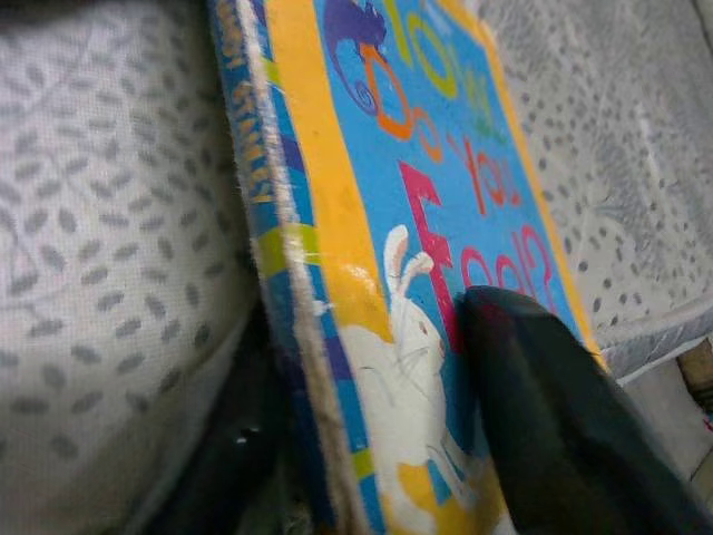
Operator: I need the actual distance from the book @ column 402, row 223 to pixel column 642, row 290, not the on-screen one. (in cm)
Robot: That's roughly 16.2 cm.
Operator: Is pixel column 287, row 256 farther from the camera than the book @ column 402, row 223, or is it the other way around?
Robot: That would be the book @ column 402, row 223.
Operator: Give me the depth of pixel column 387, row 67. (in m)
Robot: It's roughly 0.116 m from the lens.
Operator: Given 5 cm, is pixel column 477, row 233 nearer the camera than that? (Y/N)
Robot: N
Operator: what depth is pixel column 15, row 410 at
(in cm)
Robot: Its depth is about 6.4 cm.
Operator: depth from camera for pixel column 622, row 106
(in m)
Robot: It's roughly 0.262 m from the lens.
